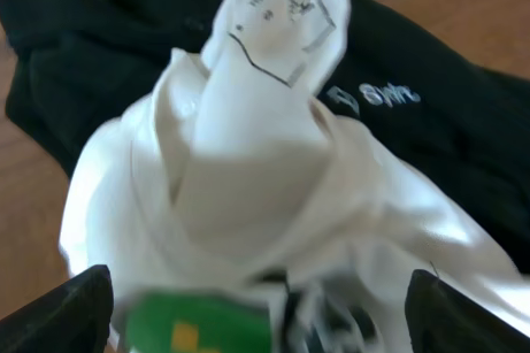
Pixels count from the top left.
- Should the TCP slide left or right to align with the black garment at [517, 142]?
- Right.
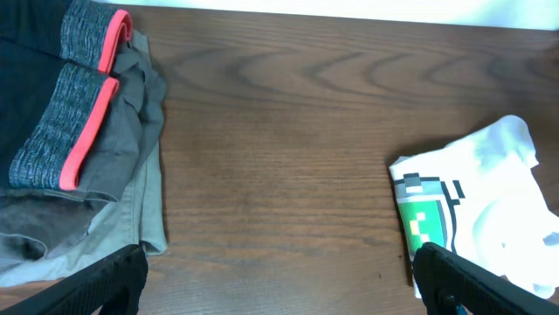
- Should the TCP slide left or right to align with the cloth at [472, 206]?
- Right.
